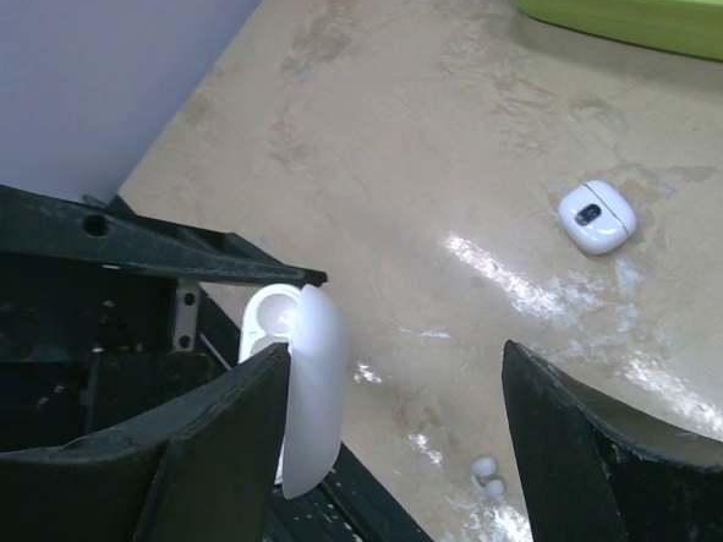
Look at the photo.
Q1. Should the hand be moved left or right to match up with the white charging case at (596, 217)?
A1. right

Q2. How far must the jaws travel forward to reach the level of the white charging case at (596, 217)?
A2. 18.1 cm

